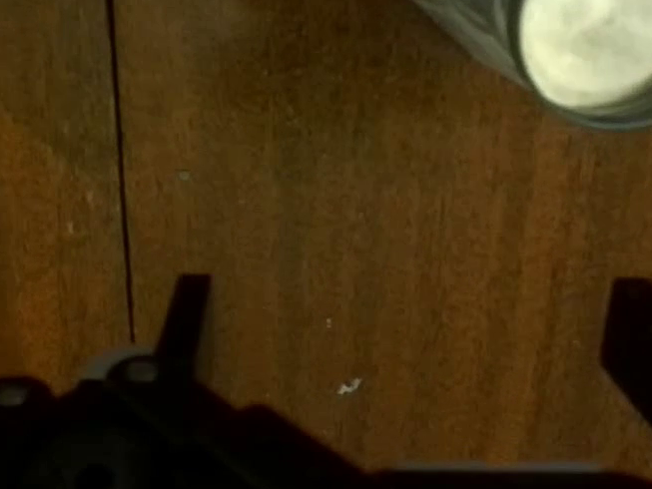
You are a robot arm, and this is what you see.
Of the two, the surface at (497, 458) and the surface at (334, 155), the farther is the surface at (497, 458).
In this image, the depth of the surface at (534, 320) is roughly 30.1 centimeters.
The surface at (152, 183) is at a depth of 27.1 centimeters.
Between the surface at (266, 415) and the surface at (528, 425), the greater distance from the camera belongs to the surface at (528, 425).
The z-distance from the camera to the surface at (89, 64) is 25.3 centimeters.
